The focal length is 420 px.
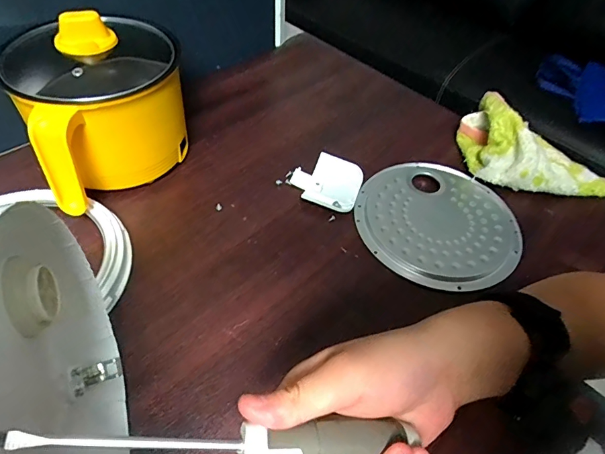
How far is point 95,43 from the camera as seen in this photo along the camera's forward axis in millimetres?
401

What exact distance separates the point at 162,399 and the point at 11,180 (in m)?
0.32

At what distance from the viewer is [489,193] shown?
20.00 inches

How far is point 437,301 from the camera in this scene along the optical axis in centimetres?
41.0

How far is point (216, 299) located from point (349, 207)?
0.18 meters

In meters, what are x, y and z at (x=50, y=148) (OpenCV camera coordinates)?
(-0.224, -0.070, 0.373)

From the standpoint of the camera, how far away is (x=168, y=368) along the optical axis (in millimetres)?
352

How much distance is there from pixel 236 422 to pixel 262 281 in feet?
0.43

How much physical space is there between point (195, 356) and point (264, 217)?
0.17 m

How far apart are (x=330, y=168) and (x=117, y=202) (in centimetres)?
24.7

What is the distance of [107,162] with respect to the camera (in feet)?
1.42

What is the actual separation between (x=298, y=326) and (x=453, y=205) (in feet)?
0.79

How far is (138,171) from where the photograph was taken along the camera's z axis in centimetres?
46.6

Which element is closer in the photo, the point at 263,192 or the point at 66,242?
the point at 66,242

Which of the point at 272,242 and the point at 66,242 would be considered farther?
the point at 272,242

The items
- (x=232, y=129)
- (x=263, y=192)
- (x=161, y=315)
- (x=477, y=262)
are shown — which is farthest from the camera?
(x=232, y=129)

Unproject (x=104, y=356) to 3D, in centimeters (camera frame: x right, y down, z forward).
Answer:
(-15.3, 10.0, 32.4)

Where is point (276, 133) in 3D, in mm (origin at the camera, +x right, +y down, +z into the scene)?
(-35, -126, 563)

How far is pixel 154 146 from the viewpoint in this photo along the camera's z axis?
461 mm

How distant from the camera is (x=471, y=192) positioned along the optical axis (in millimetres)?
508

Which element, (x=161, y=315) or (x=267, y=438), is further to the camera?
(x=161, y=315)

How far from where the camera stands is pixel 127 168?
454 mm

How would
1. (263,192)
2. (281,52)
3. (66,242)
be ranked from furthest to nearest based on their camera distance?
(281,52)
(263,192)
(66,242)
